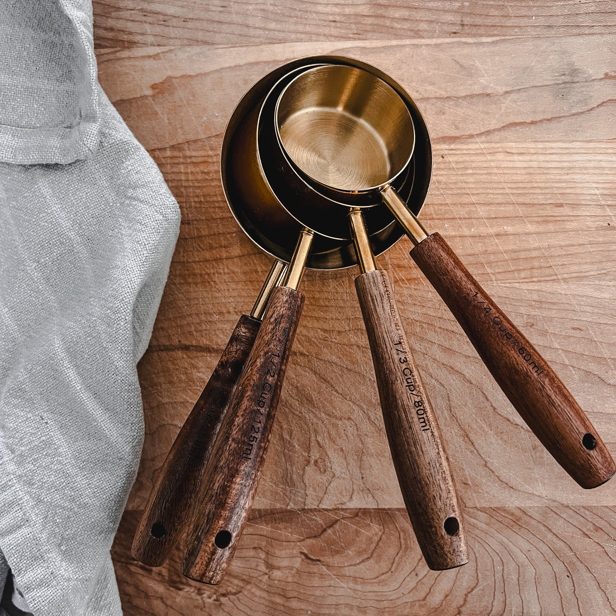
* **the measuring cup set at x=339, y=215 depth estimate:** 393 millimetres
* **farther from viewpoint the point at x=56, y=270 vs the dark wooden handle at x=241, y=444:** The point at x=56, y=270
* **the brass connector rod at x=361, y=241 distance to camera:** 370 millimetres
